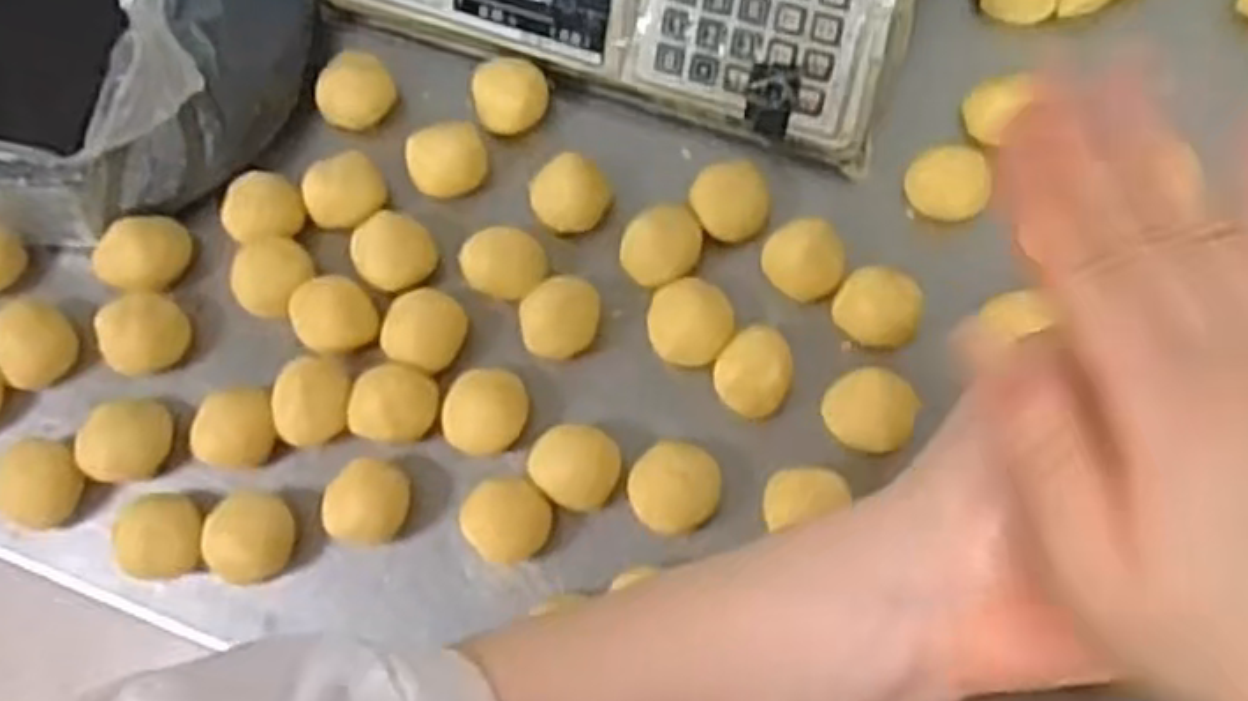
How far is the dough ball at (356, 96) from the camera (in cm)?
65.4
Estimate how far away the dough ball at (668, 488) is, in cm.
57.1
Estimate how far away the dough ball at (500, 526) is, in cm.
57.0
